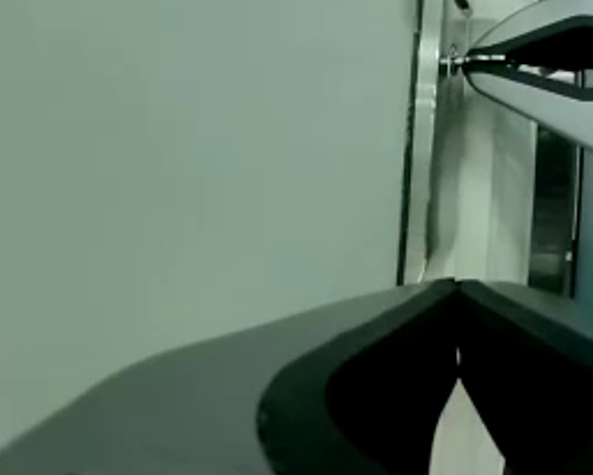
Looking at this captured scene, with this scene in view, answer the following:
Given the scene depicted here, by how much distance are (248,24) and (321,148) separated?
0.049 metres

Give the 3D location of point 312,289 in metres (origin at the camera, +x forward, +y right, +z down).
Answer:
(0.129, 0.005, 0.018)

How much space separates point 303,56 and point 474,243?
0.201 m

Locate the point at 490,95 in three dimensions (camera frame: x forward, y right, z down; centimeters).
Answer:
(15.5, 10.0, -7.2)

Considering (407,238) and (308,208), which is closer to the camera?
(308,208)

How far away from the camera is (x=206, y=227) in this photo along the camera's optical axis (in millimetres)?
91

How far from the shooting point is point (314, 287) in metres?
0.129

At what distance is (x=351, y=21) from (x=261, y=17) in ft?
0.151

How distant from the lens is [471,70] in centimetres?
15.7

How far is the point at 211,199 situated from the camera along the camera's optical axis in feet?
0.294

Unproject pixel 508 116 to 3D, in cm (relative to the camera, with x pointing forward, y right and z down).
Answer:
(23.2, 16.5, -9.0)

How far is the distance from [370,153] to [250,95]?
69 millimetres

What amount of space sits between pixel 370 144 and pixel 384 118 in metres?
0.016

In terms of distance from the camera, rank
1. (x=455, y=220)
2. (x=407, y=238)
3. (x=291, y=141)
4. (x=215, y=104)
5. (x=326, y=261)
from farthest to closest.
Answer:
(x=455, y=220), (x=407, y=238), (x=326, y=261), (x=291, y=141), (x=215, y=104)

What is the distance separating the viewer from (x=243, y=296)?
0.344 ft

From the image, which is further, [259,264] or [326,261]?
[326,261]

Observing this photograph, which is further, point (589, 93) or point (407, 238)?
point (407, 238)

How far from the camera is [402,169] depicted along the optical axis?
17.0cm

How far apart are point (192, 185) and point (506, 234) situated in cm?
26.0

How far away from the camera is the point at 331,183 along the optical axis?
12.6 cm

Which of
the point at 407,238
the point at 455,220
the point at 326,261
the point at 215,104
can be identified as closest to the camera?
the point at 215,104

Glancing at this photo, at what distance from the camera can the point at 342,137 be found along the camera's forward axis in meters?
0.125

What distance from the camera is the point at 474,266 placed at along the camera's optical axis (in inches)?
9.66
